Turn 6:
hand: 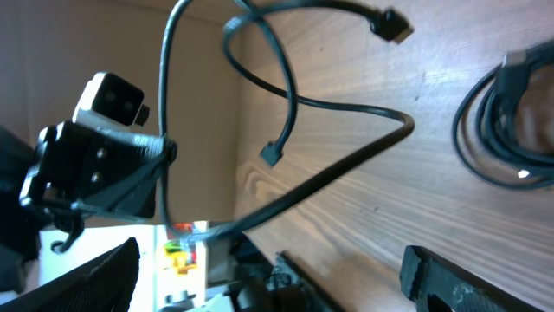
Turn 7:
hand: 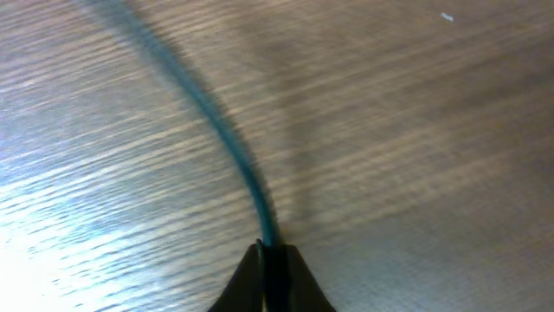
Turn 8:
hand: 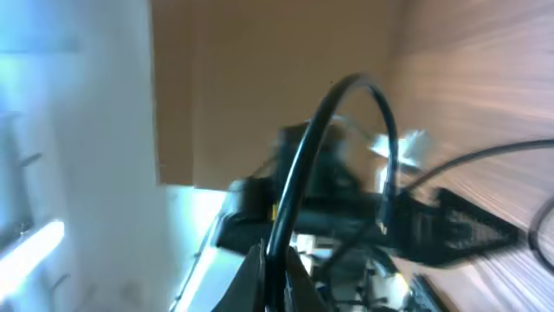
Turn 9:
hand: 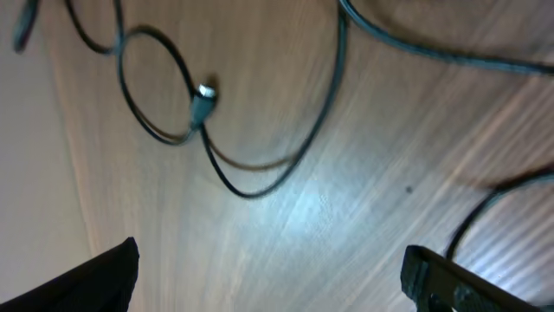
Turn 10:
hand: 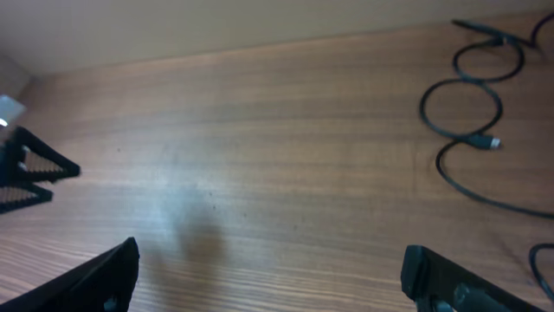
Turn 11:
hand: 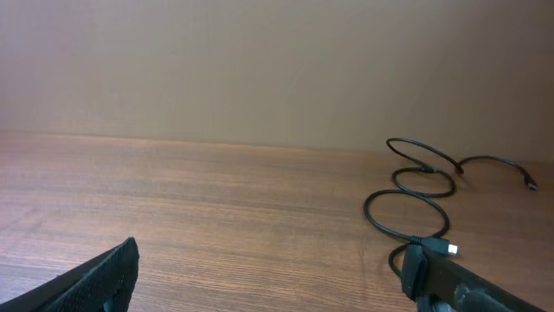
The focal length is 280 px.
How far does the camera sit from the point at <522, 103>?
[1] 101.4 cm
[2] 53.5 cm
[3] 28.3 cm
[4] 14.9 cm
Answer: [2]
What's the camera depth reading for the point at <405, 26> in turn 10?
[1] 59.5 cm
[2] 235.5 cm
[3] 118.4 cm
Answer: [1]
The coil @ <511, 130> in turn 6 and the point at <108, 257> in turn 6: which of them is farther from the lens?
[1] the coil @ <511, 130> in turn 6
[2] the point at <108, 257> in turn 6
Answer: [1]
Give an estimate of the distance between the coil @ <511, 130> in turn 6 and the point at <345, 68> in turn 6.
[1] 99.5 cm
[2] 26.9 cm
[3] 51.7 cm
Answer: [2]
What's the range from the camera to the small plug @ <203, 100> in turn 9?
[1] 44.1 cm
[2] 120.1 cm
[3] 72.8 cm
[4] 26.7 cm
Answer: [4]
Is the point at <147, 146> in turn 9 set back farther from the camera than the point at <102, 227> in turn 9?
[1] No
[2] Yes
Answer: [1]
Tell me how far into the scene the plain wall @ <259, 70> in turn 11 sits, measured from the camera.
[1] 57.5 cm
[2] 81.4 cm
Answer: [1]
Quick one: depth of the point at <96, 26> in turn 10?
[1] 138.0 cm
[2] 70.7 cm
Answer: [2]
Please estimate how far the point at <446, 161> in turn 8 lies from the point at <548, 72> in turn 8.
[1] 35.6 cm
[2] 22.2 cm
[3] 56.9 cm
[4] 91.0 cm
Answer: [2]
